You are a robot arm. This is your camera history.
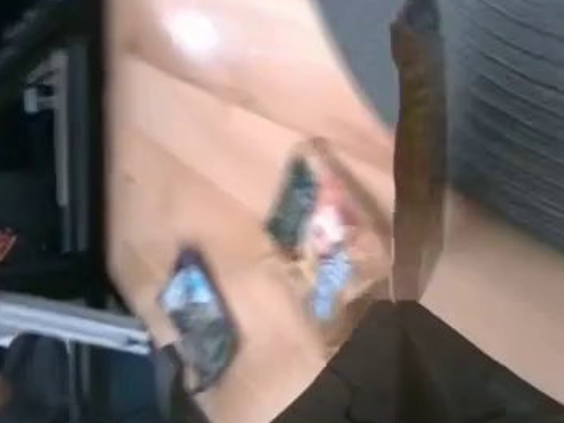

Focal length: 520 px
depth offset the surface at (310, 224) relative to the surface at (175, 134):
-12.6 cm.
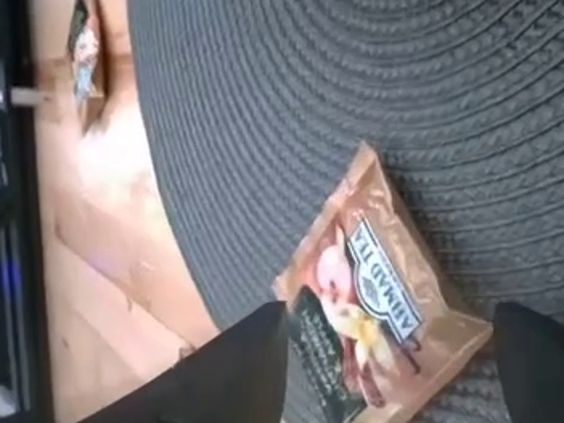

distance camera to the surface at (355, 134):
15.0 cm.
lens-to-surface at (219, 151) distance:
21.4 cm.
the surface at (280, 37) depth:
17.6 cm.
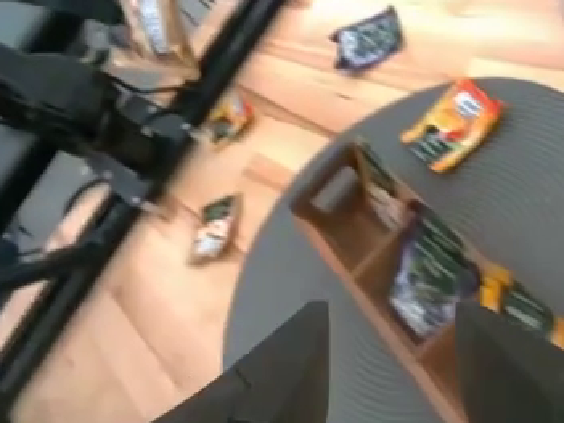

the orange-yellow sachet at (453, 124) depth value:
40.8 cm.
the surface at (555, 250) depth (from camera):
31.4 cm.
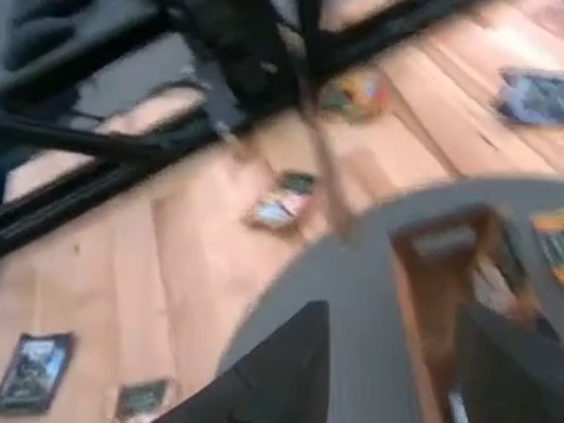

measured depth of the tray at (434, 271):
35.5 cm.
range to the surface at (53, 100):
86.0 cm.
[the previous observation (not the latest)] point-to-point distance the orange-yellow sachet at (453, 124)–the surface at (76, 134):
41.7 cm.
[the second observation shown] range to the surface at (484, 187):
11.6 cm.
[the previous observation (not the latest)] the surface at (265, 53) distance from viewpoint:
66.1 cm.
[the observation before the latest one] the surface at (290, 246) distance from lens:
47.6 cm.
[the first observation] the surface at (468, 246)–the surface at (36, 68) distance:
37.5 cm.
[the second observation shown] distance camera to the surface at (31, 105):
46.0 cm.
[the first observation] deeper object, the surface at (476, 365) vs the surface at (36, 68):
The surface at (36, 68).
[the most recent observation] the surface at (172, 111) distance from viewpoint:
70.3 cm.
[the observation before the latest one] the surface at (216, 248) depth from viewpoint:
53.7 cm.
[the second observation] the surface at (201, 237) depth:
23.3 cm.
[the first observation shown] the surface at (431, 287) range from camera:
16.1 cm.
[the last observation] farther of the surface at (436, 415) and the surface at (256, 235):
The surface at (256, 235).
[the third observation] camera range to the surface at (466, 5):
47.2 cm.
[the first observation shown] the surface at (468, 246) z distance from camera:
14.8 cm.
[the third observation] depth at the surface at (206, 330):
50.1 cm.
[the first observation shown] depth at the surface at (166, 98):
33.9 cm.
